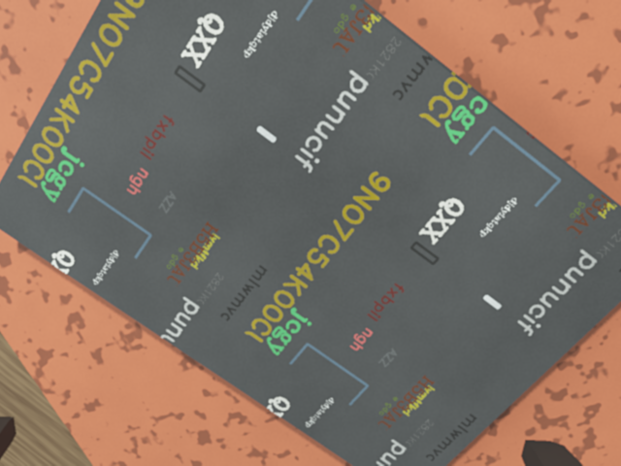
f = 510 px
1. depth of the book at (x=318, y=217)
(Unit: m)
0.171 m
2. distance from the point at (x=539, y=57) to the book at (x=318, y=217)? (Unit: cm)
8.7 cm
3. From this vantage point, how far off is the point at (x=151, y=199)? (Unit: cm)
16.9 cm
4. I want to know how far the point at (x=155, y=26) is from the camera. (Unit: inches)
6.0 in
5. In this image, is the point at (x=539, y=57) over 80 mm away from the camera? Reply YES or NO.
YES
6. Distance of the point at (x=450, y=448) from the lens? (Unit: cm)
19.6 cm
